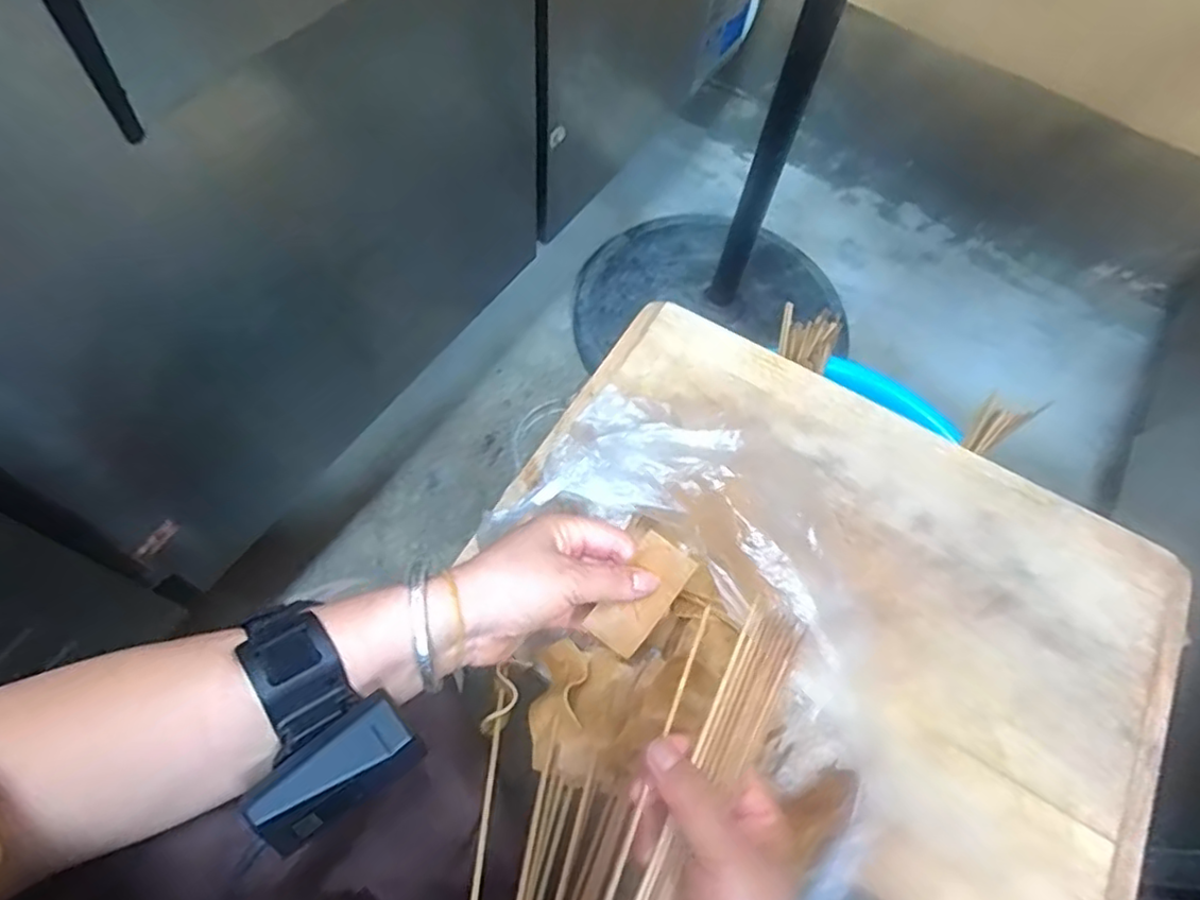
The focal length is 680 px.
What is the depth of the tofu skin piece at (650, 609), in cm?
39.8
